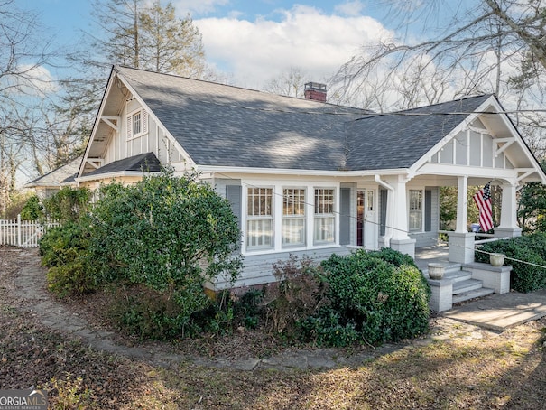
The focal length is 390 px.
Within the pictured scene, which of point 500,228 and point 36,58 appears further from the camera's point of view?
point 500,228

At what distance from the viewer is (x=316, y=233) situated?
422 inches

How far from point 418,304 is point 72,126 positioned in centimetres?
2256

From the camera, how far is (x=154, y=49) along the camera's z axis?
23.0 metres

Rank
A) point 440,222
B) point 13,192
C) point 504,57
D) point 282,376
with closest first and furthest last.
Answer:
point 282,376
point 504,57
point 440,222
point 13,192

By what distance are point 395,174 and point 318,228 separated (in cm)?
254

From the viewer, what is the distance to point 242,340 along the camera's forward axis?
21.9 feet

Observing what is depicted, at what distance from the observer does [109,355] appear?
584 cm

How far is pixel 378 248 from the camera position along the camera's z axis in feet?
39.7

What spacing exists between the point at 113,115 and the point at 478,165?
1203 centimetres

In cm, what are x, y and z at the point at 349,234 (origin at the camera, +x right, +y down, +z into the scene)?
(225, 86, 1135)

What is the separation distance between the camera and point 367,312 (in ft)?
21.8

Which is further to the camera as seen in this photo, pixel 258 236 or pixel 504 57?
pixel 258 236

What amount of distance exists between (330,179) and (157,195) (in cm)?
551

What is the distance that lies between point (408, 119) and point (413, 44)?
4273mm

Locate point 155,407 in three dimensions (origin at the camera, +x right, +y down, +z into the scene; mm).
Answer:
(-1340, 2317, 4450)

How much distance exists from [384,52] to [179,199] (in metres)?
5.25

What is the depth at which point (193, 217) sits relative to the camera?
6375mm

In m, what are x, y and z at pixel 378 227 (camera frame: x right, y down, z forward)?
(3.53, 0.74, 12.96)

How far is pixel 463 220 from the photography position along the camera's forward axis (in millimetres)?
11014

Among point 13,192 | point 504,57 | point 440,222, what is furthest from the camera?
point 13,192

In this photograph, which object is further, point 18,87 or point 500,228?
point 500,228

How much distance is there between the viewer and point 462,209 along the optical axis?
1106cm
